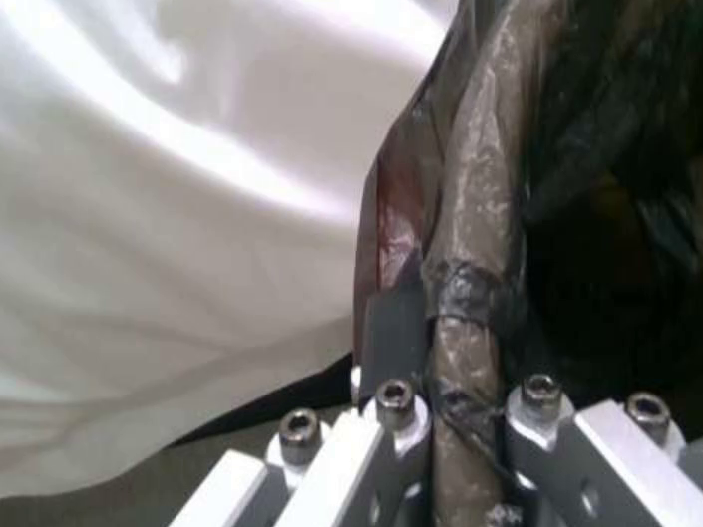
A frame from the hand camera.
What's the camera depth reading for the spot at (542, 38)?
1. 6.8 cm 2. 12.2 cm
2. 12.2 cm

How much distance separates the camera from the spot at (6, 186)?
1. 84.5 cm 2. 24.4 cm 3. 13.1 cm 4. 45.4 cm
2. 24.4 cm

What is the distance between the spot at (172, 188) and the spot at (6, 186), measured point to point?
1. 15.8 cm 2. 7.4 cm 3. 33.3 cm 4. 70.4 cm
2. 7.4 cm

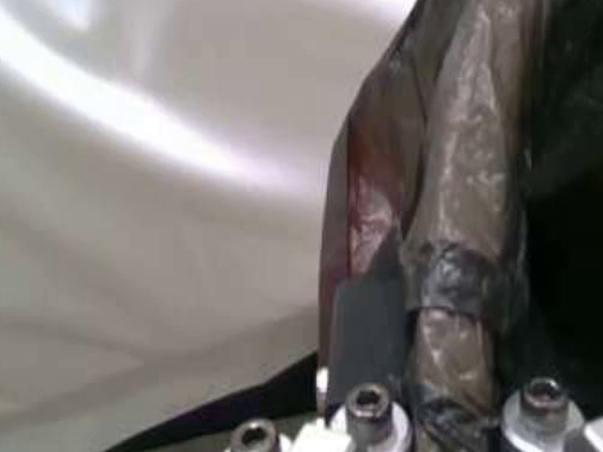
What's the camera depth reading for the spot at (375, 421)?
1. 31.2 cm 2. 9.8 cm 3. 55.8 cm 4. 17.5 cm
2. 9.8 cm

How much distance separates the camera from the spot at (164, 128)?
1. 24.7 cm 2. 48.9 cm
1. 24.7 cm

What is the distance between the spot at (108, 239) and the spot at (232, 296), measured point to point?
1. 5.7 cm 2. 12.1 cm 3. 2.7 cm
1. 5.7 cm

